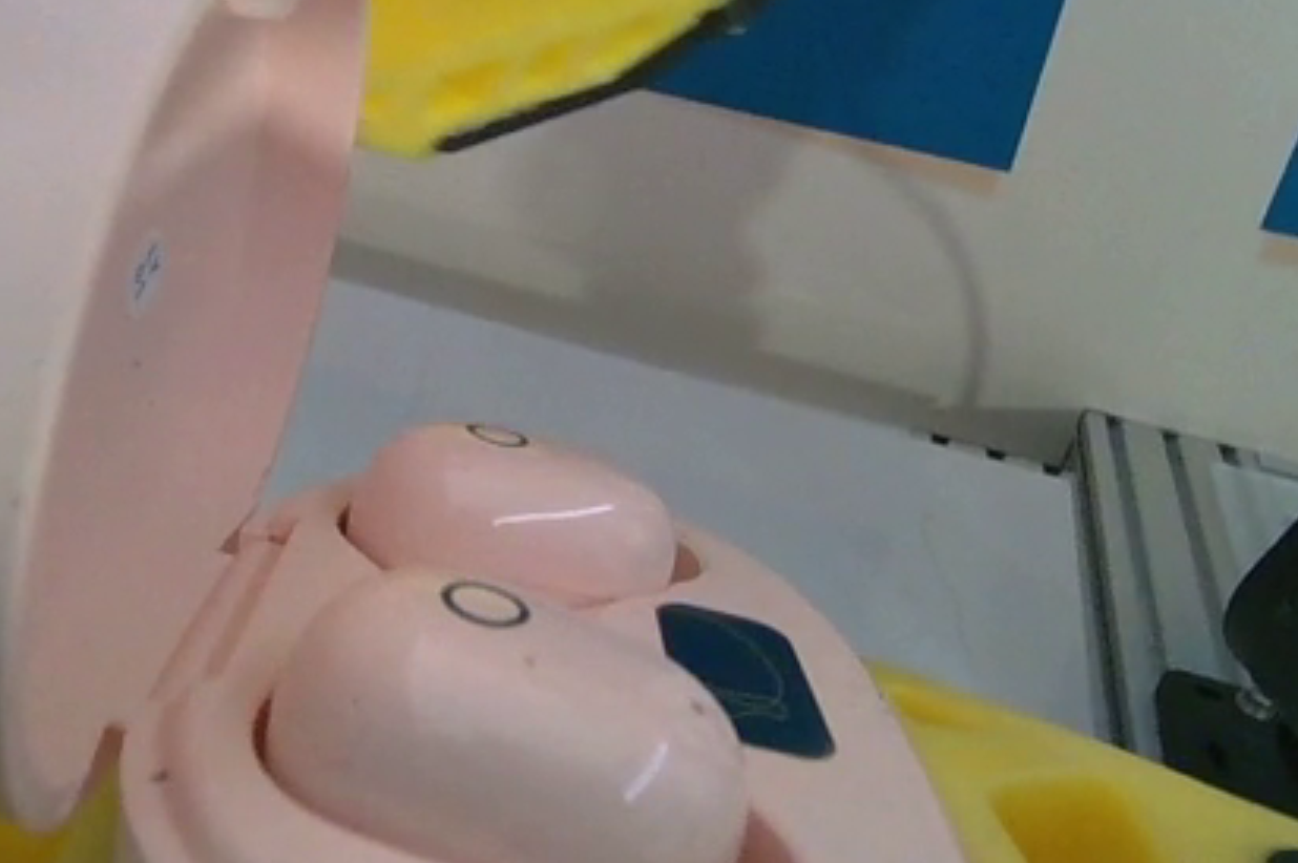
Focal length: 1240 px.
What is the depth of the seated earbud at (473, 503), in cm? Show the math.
Real size ≈ 2.3 cm
Edges: (361, 480), (675, 545)
Size in the image = √((675 - 361)² + (545 - 480)²) = 321 px
Depth = focal length · real size / size in the image = 1240 · 2.3 / 321 = 8.9 cm
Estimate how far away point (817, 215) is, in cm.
69.6
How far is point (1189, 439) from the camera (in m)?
0.675
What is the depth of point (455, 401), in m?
0.624
